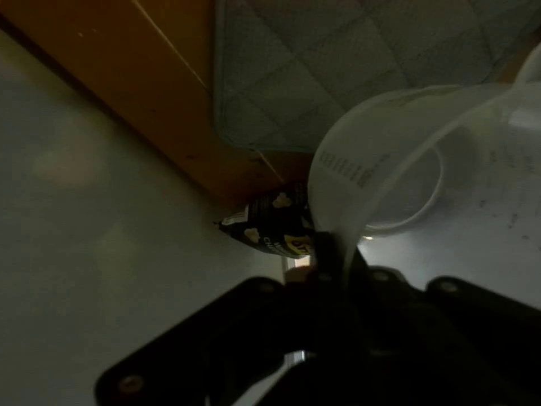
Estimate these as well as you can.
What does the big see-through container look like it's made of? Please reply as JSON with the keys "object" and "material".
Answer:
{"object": "see-through container", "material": "plastic"}
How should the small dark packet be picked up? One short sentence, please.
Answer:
Grip it gently so the wrapper doesn't get crushed or torn.
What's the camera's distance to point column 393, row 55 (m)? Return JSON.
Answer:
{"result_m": 0.296}
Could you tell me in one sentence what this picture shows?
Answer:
A dim view past a dark gripper shows a translucent plastic container, a small dark packet with yellow on it, and a quilted grey mat on a brown wooden surface.
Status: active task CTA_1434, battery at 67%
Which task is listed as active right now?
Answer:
CTA_1434
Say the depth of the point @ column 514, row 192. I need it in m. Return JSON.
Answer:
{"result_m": 0.202}
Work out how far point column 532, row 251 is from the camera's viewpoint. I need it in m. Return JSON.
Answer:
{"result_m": 0.198}
